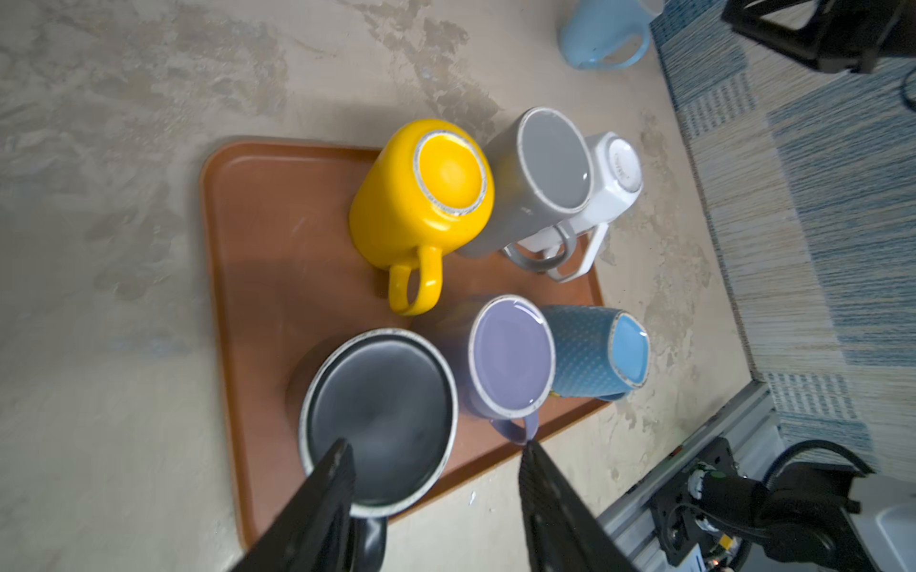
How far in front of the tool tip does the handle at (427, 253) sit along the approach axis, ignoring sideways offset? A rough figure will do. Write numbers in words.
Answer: Twelve centimetres
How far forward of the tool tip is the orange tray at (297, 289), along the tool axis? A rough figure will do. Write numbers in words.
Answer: Fifteen centimetres
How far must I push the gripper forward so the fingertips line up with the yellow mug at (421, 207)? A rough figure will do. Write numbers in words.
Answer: Twelve centimetres
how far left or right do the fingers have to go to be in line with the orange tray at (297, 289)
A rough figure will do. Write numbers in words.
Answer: Left ten centimetres
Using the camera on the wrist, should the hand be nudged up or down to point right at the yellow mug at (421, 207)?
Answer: Up
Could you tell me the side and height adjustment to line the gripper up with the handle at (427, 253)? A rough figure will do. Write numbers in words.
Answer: Left one centimetre, up one centimetre
